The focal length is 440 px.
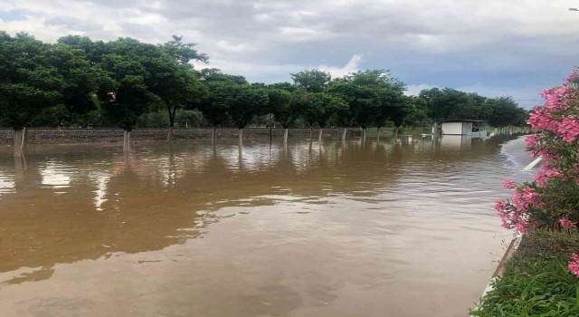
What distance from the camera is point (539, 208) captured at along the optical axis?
4168 millimetres

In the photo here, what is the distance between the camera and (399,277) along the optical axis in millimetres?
5863

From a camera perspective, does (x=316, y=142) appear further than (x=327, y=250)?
Yes

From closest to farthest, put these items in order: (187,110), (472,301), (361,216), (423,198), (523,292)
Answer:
(523,292), (472,301), (361,216), (423,198), (187,110)

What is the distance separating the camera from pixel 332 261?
256 inches

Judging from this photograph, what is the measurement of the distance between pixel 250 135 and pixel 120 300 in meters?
50.4

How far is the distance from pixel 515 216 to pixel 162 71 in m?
27.9

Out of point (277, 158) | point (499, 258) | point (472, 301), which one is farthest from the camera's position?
point (277, 158)

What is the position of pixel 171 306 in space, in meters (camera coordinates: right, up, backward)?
(-1.32, -1.66, -4.94)

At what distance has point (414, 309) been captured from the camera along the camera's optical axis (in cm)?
495

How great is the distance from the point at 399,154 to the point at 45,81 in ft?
67.8

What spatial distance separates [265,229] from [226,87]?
30582 mm

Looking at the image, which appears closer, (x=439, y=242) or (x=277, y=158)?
(x=439, y=242)

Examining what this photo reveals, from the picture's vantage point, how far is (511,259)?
5547 millimetres

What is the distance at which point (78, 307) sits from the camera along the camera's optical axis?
491 centimetres

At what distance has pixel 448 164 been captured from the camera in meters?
21.5

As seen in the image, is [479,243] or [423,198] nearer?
[479,243]

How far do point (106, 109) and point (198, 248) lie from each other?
23.9 meters

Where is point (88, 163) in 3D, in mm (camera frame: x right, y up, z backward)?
(-9581, -237, -20969)

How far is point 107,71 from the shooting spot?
86.0 ft

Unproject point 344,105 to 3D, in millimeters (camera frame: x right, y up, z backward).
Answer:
(6045, 5845, -48656)

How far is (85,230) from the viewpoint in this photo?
8.16 meters

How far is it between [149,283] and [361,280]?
8.94ft
